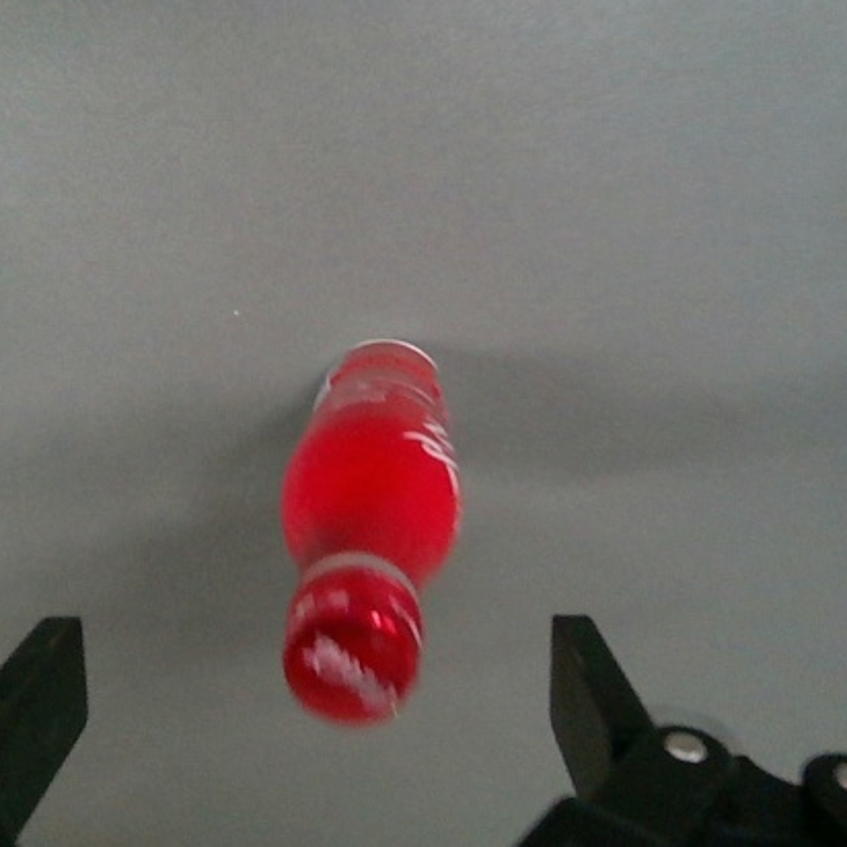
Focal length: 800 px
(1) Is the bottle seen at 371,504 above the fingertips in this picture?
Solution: yes
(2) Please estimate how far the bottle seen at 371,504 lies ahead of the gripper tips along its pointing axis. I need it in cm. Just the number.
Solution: 3.8
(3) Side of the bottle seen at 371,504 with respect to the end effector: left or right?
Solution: right
